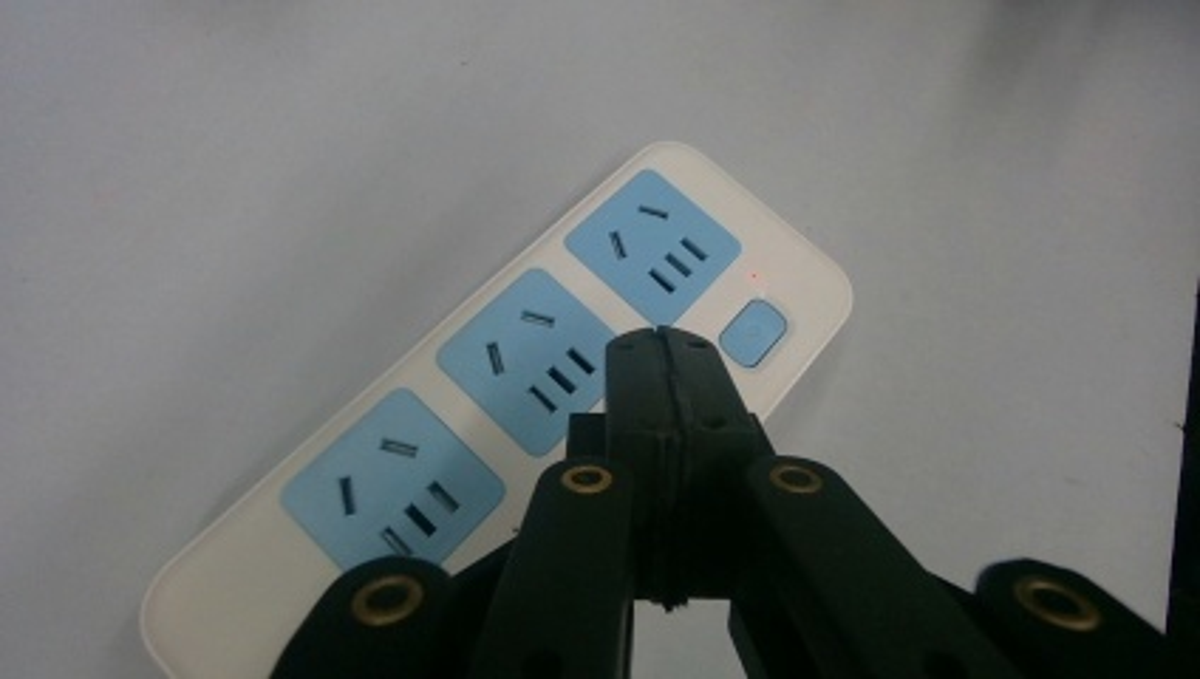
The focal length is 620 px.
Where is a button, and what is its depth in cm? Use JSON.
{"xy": [754, 335], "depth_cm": 15.1}
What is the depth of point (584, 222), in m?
0.156
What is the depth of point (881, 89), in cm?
22.2
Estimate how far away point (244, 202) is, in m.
0.180
